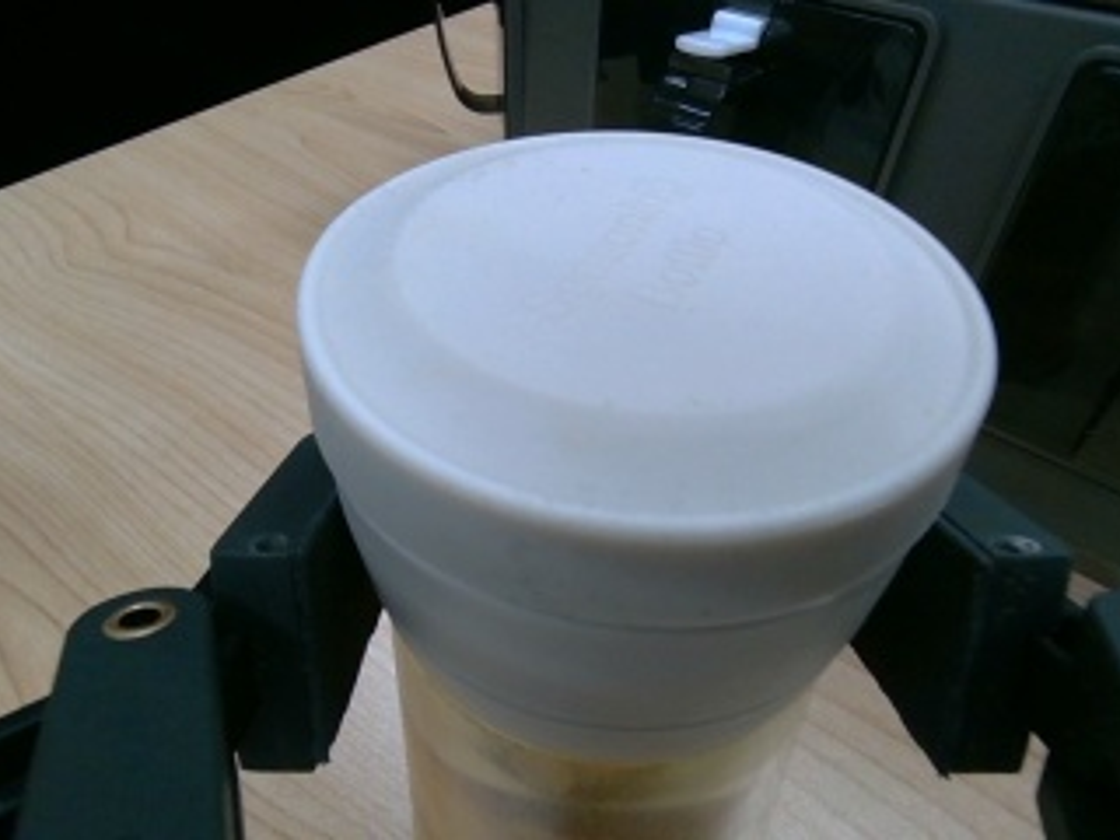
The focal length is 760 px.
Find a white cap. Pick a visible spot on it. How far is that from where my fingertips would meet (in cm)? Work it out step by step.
Where the fingertips would meet: pixel (597, 464), depth ≈ 11.2 cm
White cap: pixel (649, 355), depth ≈ 6.4 cm
Ahead = object depth - fingertip depth = 6.4 - 11.2 = -4.8 cm
Right of the fingertips ≈ 0.1 cm
Down from the fingertips ≈ -1.2 cm
Total distance = √(ahead² + right² + down²) = √((-4.8)² + 0.1² + (-1.2)²) = 4.9 cm
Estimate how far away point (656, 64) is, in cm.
21.3
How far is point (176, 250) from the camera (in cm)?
39.6
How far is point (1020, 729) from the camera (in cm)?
7.4
